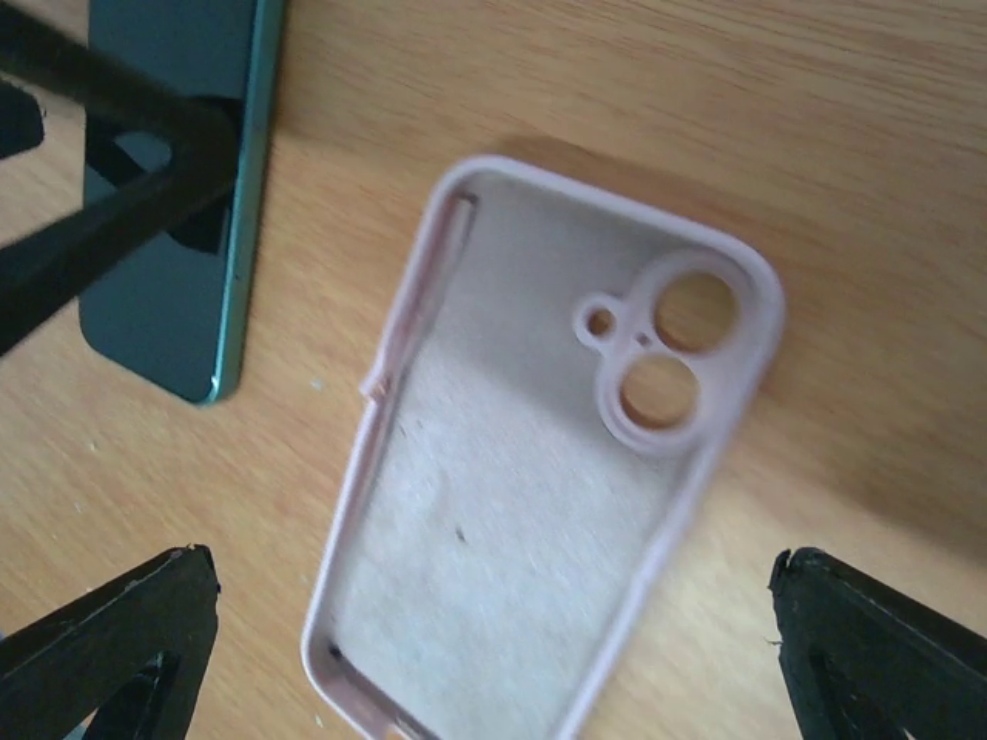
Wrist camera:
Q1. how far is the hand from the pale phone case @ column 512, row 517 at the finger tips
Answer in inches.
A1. 2.0

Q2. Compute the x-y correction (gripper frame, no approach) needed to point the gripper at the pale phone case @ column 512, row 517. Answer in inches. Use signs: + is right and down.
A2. 0.2, 0.9

